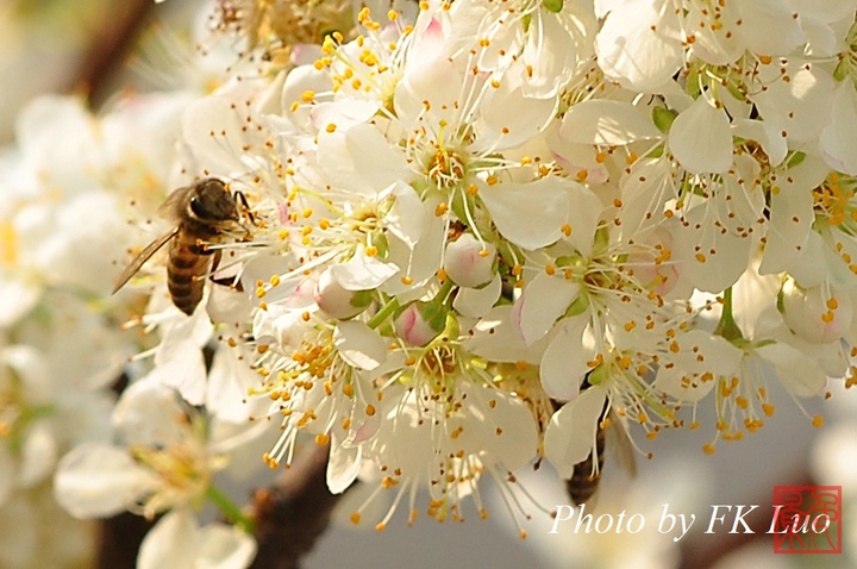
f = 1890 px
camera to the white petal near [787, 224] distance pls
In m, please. 0.162 meters
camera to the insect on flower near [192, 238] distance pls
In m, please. 0.181 meters
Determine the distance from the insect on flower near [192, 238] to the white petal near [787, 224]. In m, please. 0.057 meters
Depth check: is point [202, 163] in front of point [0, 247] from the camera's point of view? yes
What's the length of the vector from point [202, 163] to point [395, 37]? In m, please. 0.025 meters
